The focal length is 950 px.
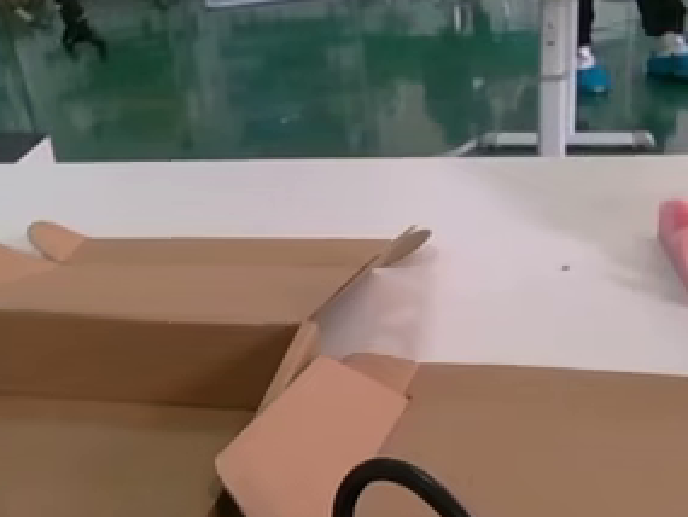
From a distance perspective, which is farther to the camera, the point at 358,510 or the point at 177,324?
the point at 177,324

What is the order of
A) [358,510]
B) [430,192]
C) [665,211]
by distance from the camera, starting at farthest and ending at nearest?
[430,192]
[665,211]
[358,510]

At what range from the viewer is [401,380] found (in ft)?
1.549

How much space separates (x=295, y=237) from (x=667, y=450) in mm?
354

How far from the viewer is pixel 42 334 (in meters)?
0.494

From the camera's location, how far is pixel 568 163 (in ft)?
2.539

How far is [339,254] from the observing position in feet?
2.095

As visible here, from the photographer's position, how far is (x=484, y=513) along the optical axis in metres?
0.346

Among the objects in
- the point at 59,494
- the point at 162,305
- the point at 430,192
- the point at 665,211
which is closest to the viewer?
the point at 59,494

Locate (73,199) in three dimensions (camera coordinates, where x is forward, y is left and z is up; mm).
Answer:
(814, 231, 50)

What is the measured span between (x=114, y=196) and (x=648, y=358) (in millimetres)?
489

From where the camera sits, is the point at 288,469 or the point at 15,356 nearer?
the point at 288,469

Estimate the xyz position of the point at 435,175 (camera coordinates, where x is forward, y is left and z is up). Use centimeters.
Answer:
(77.7, -7.4, 6.6)

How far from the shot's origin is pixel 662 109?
310.5 centimetres

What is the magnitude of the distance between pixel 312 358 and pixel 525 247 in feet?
0.790

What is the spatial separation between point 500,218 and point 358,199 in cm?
12.1

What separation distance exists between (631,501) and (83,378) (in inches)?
11.33

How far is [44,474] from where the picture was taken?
43.7 centimetres

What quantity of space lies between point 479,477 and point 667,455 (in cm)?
8.0

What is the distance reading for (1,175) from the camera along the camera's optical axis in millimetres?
898

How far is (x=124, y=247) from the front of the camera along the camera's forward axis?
0.697 metres

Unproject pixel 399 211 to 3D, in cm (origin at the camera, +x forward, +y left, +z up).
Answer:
(71.6, -4.1, 3.4)

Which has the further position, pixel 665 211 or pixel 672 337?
pixel 665 211
